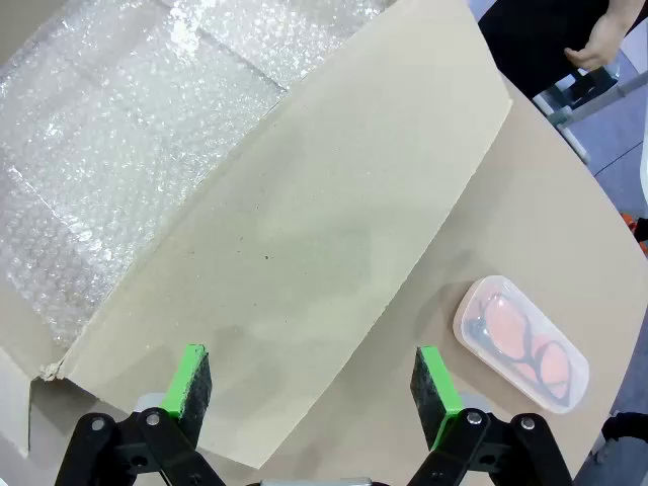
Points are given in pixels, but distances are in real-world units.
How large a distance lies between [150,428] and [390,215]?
161 mm

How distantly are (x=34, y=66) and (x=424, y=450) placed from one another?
45.0 cm

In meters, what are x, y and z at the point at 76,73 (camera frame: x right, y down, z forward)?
(-0.199, -0.142, 0.221)

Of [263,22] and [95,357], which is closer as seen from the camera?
[95,357]

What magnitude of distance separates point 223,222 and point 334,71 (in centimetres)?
8.8

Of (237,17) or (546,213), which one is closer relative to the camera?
(237,17)

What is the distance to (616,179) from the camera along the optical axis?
1.315 metres

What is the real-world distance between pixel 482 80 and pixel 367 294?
0.566ft

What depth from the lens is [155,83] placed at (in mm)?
236

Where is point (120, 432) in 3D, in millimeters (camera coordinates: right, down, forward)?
(-57, 51, 83)

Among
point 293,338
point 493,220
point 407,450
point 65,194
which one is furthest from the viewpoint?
point 493,220

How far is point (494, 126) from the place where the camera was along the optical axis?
24.4 cm

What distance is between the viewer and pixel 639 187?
1358 millimetres

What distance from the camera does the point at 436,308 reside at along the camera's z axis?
26.5cm

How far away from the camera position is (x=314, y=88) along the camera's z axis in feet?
0.517

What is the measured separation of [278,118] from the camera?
15.1cm

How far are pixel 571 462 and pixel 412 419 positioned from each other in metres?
0.231

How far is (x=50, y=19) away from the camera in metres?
0.204

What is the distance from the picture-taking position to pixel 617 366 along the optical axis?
31.1cm

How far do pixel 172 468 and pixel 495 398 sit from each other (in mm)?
279

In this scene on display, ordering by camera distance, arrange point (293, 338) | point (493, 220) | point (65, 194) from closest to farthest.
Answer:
1. point (293, 338)
2. point (65, 194)
3. point (493, 220)

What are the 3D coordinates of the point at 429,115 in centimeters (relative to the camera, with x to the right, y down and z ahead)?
(6.2, -8.0, 20.2)

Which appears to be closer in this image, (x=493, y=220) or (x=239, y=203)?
(x=239, y=203)
